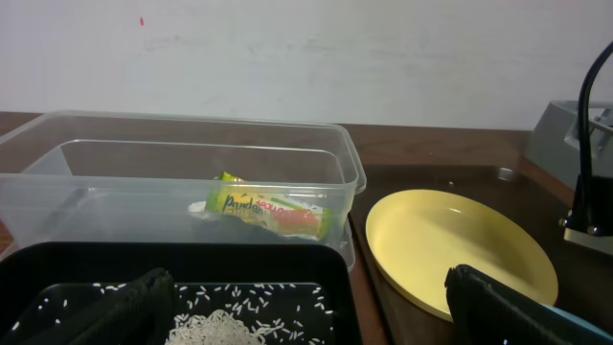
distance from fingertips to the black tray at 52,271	27.3 cm.
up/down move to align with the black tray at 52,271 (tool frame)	11.5 cm down.
